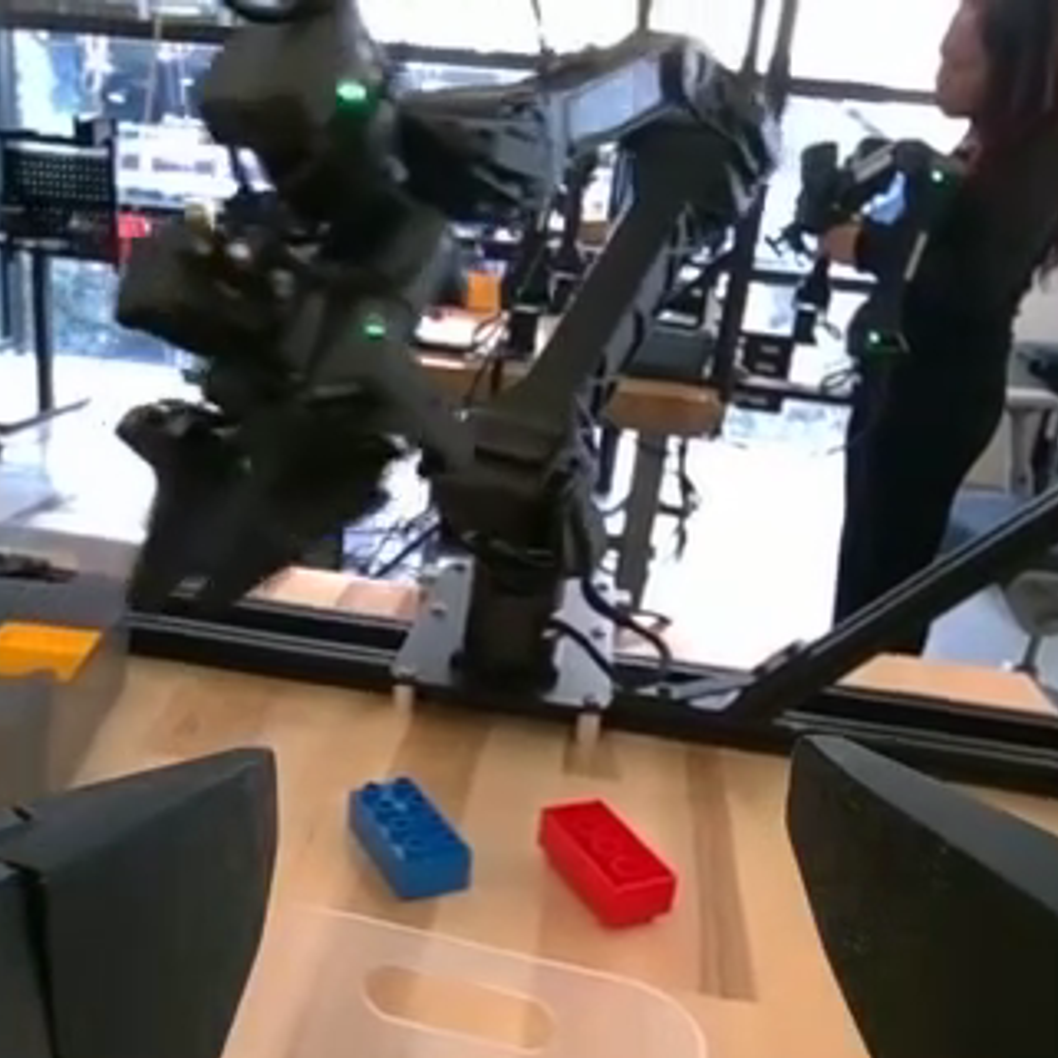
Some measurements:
Operator: Would the left-right distance between the blue block at 410,842 and the red block at 601,858 start shrinking if the blue block at 410,842 rolled toward the left of the picture?
A. yes
B. no
Robot: B
Operator: Suppose the red block at 601,858 is centered in the frame; which way should the camera turn to center the blue block at 410,842 instead, right or left?
A. left
B. right
Robot: A
